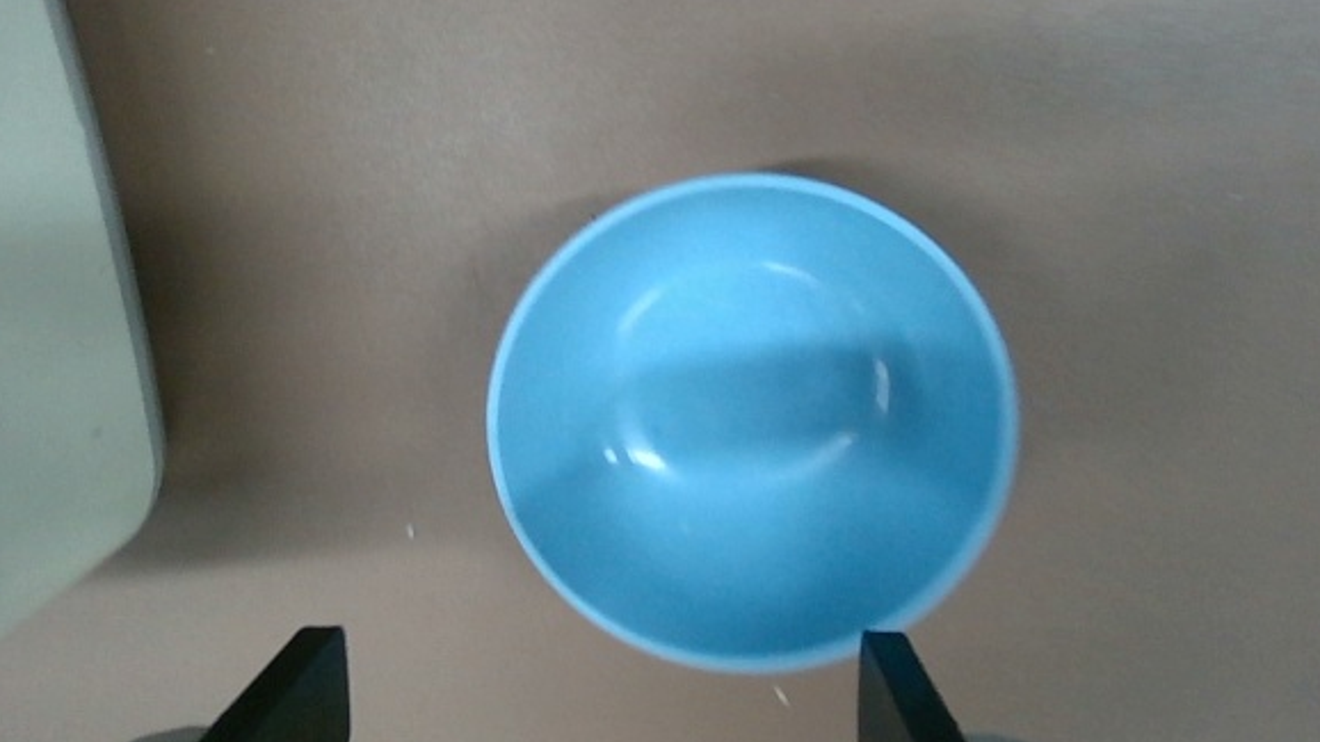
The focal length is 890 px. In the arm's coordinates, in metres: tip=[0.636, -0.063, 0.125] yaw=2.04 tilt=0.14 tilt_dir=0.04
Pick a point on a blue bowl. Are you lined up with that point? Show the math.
Blue bowl: pixel (754, 391)
Spot straight below the gripper: (642, 489)
Offset right in the image ≈ 0.033 m
Offset up in the image ≈ 0.028 m
Image right, in the arm's axes = (cos(yaw), sin(yaw)) = (cos(2.04), sin(2.04)) = (-0.452, 0.892)
Image up, in the arm's axes = (-sin(yaw), cos(yaw)) = (-0.892, -0.452)
Move = offset right × image right + offset up × image up = 0.033 × (-0.452, 0.892) + 0.028 × (-0.892, -0.452) = (-0.040, 0.017) m
Goal = tip + move = (0.636, -0.063) + (-0.040, 0.017) = (0.596, -0.046) m
Distance to move = √((-0.040)² + 0.017²) = 0.043 m
Lined up (within 0.02 m)? 0.043 ≥ 0.02, so no
